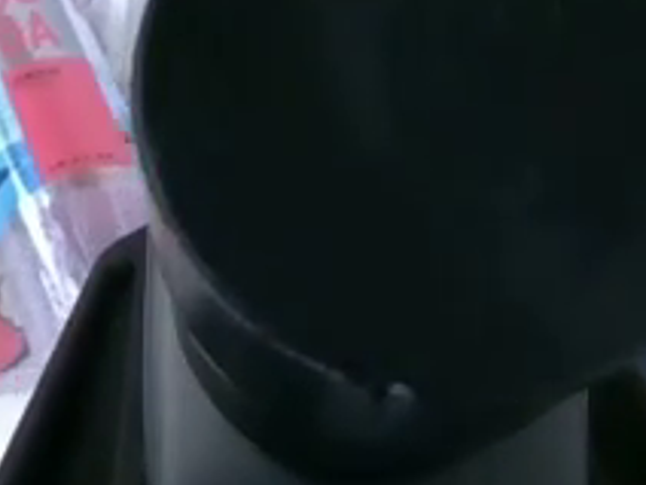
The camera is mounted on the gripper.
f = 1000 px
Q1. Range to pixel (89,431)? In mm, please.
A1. 93 mm

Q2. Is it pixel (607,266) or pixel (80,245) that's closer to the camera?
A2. pixel (607,266)

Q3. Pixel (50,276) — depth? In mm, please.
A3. 276 mm

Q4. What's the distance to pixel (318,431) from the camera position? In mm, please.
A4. 64 mm

